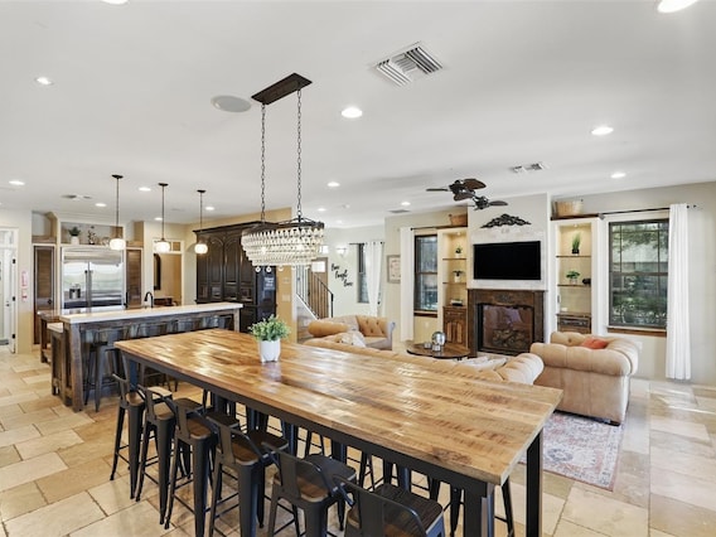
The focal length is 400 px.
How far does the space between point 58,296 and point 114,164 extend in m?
5.24

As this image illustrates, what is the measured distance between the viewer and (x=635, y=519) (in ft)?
8.50

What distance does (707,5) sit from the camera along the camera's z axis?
1861 millimetres

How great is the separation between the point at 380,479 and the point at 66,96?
3.55 meters

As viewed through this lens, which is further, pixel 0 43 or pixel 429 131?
pixel 429 131

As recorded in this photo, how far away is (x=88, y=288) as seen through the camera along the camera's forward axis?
845 cm

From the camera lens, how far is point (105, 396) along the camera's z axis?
4925mm

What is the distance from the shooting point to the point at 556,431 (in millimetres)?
3936

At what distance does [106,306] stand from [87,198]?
3145mm

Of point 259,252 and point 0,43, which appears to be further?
point 259,252

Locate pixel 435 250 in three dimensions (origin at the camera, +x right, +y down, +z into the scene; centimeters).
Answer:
(159, -38, 821)

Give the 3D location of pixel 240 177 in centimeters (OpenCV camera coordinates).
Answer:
(-153, -118, 511)

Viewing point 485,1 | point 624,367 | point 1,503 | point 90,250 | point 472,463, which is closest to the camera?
point 472,463

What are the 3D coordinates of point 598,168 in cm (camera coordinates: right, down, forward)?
(288, -120, 481)

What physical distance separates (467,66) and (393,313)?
6.74m

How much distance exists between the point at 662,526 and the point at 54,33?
14.8 feet

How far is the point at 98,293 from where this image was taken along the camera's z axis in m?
8.58

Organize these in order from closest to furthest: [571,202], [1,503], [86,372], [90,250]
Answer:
[1,503] → [86,372] → [571,202] → [90,250]

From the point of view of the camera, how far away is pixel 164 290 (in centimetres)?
1028

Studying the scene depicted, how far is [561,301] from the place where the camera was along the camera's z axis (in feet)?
22.3

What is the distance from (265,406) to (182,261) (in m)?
8.96

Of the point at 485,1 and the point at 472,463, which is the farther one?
the point at 485,1

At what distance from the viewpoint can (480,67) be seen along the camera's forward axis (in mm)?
2386
